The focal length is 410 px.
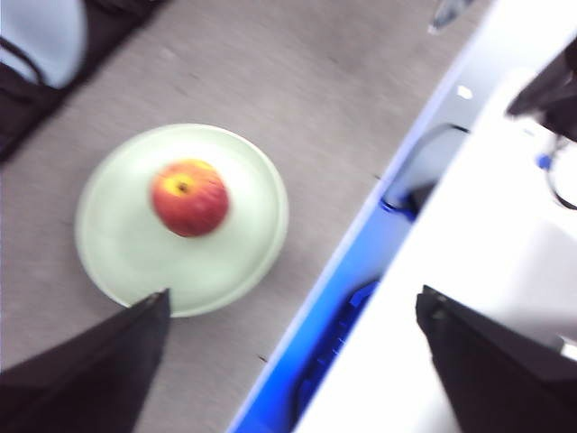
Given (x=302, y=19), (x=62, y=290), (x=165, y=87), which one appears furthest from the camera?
(x=302, y=19)

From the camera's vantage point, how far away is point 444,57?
506 mm

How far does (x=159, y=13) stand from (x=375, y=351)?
0.479 m

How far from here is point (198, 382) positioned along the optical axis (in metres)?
0.379

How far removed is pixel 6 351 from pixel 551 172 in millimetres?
579

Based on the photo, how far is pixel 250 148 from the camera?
43.5 centimetres

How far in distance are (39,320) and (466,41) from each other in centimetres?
57.5

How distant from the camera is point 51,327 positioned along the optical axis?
396 millimetres

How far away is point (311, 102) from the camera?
19.01 inches

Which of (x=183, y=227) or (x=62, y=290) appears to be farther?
(x=62, y=290)

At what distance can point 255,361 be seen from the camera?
385 millimetres

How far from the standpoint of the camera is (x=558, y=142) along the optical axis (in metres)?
0.455

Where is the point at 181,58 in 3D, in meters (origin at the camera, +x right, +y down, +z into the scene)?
(-0.138, -0.194, 0.502)

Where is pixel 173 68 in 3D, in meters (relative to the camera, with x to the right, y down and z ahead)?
(-0.147, -0.180, 0.497)

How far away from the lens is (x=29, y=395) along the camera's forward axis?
70 mm

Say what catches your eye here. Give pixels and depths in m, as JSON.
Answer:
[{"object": "plate", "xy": [118, 244], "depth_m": 0.416}]

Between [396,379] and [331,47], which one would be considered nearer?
[396,379]

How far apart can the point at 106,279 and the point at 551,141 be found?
1.604 feet
